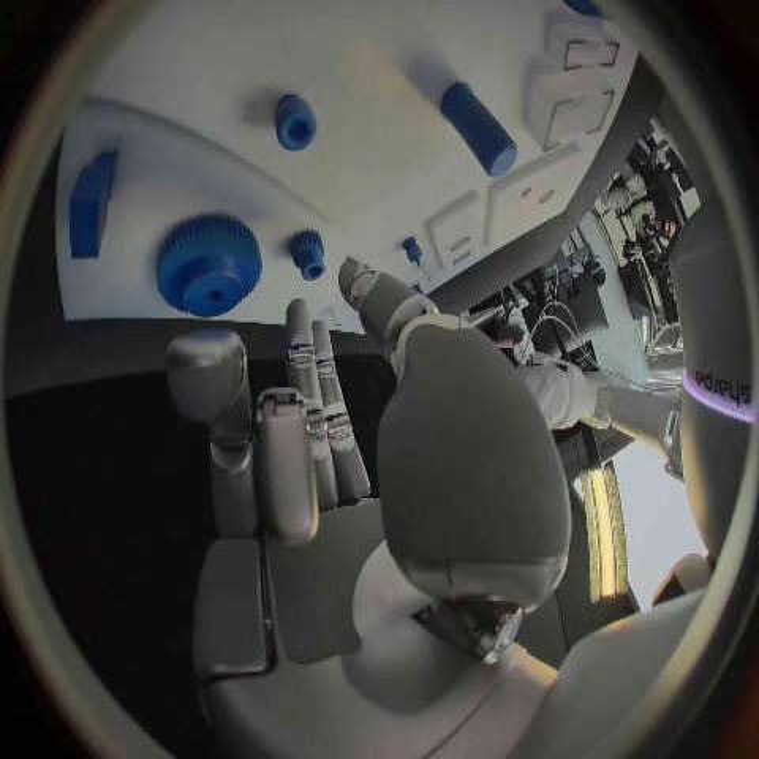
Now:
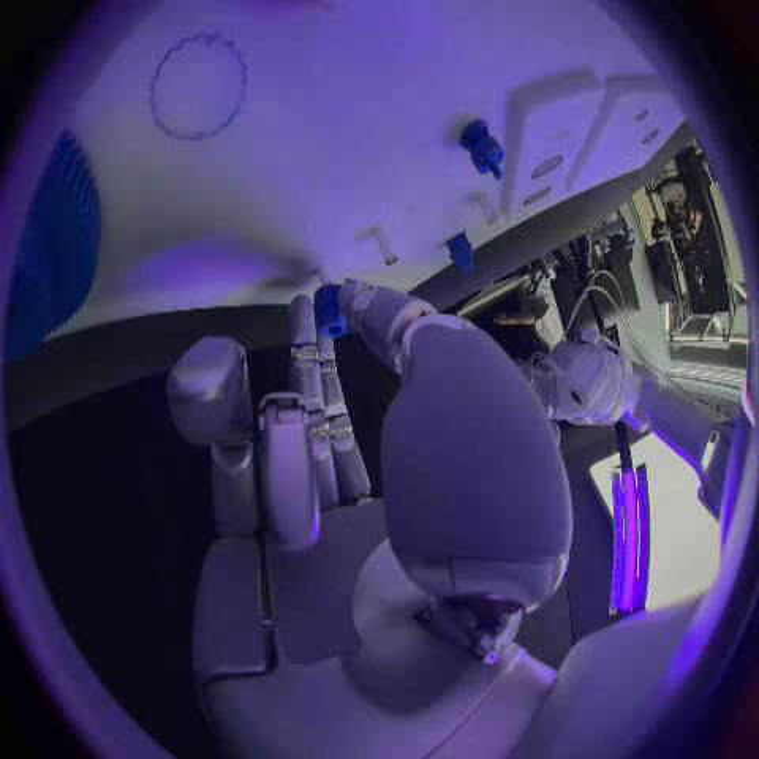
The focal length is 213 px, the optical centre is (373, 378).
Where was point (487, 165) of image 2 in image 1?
[414, 259]
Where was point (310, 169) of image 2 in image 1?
[331, 268]
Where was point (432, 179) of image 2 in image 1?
[388, 263]
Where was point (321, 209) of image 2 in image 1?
[333, 282]
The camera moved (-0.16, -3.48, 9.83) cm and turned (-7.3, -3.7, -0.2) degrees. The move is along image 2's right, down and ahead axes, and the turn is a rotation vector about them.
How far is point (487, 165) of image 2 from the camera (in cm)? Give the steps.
Match in image 1: (414, 259)
Lens distortion: too large to triangulate
Depth ≈ 6.8 cm
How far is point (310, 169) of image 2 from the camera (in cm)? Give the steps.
Match in image 1: (331, 268)
Lens distortion: too large to triangulate
Depth ≈ 6.1 cm
